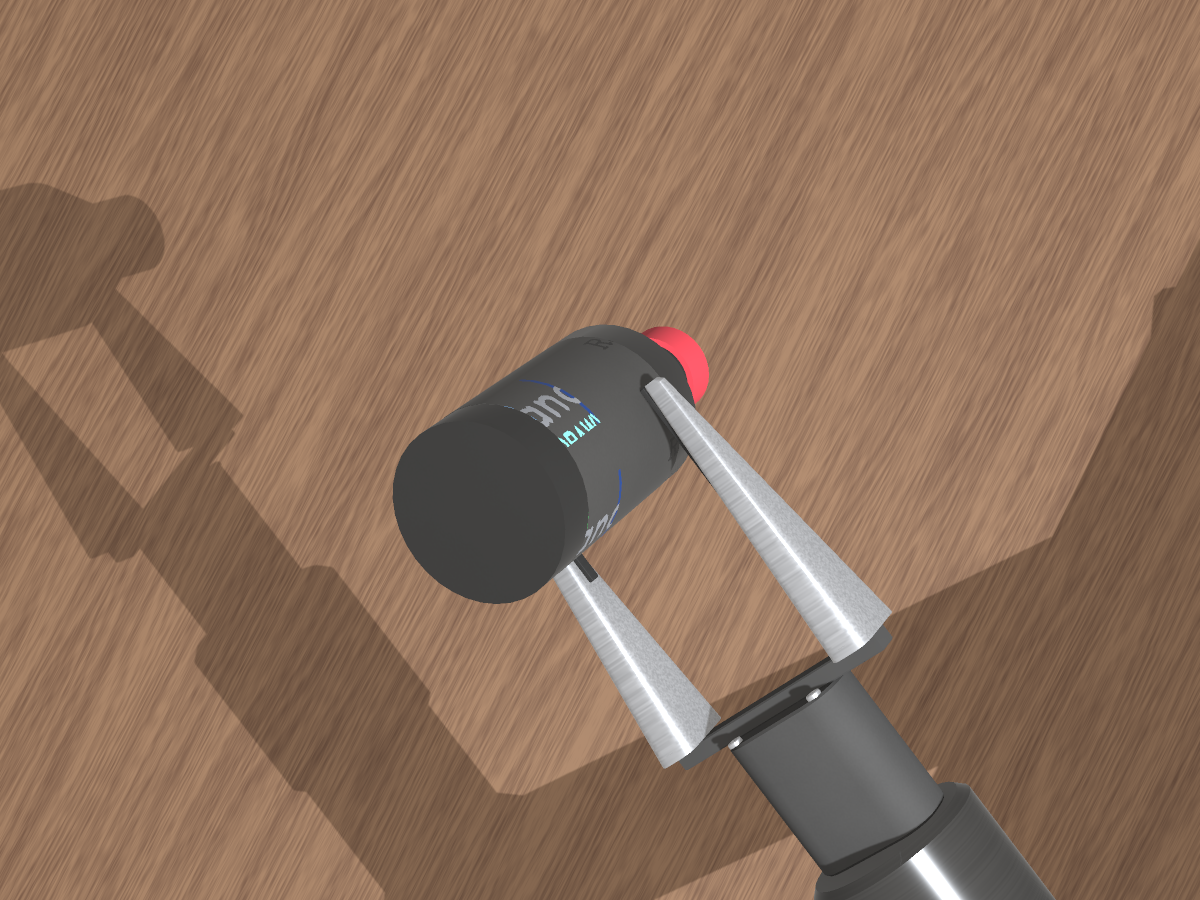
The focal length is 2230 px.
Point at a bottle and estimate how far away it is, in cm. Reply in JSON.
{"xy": [543, 461], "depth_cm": 62.7}
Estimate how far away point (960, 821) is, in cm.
67.6
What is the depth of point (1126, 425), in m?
1.633
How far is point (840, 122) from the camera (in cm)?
165.1
